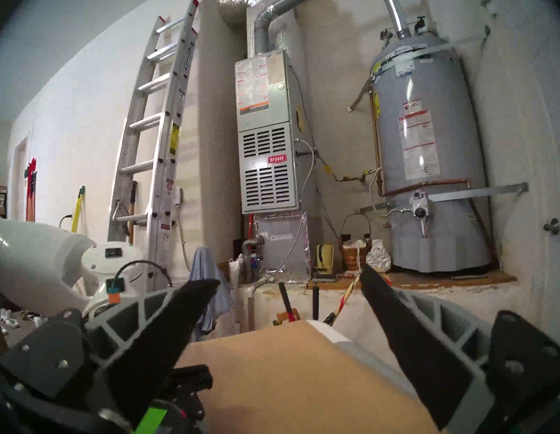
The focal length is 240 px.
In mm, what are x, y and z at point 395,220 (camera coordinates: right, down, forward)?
(711, 17, 1390)

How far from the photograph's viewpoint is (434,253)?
3.794ft

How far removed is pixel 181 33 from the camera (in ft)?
4.68

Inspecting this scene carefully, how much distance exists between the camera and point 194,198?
1515 millimetres

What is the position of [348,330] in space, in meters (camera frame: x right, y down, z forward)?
(0.354, 0.588, 1.149)

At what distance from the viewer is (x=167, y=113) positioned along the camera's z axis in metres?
1.31

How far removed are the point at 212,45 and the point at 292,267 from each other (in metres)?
1.78

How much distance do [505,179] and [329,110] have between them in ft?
4.71

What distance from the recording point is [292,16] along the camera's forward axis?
171.3cm

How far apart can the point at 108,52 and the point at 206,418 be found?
3020 mm

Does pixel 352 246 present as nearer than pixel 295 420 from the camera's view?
No

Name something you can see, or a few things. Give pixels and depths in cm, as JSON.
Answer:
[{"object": "green strip", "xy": [149, 423], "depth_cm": 12.5}]

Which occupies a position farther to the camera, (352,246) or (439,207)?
(352,246)

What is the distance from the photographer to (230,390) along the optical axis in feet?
0.86

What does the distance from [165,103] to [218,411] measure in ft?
5.00

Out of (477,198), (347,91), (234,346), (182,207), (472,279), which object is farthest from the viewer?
(347,91)

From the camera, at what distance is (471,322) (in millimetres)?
62

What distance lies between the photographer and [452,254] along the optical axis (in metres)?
1.12
